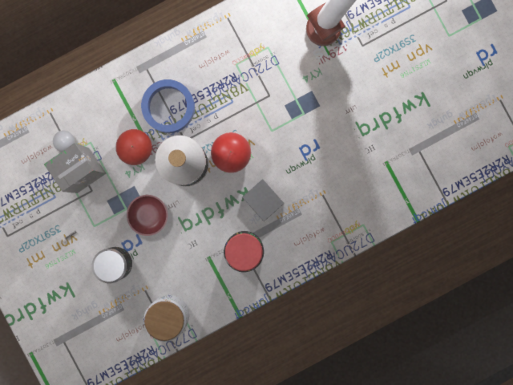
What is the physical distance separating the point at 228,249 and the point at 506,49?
0.69 meters

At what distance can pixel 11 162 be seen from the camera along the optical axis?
8.425 feet

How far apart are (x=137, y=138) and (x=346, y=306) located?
106.7cm

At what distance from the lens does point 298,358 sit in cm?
337.7

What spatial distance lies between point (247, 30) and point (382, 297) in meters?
1.06

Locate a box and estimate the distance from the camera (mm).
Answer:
(74, 168), 2369 mm

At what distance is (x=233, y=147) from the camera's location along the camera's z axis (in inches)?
98.26

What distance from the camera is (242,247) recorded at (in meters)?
2.42

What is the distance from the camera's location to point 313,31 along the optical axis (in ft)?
8.32

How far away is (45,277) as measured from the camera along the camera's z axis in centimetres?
256.5

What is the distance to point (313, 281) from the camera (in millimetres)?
3380

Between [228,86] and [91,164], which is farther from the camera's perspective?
[228,86]

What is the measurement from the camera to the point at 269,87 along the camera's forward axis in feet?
8.43

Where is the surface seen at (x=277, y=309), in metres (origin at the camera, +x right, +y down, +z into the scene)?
(0.055, 0.304, 3.379)

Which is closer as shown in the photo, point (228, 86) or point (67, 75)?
point (228, 86)

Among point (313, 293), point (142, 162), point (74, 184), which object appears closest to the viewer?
point (74, 184)

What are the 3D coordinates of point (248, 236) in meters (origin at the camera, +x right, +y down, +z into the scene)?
(-0.016, 0.082, 2.421)

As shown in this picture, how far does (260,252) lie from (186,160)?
0.26 m

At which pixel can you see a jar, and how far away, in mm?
[244, 251], 2421 mm
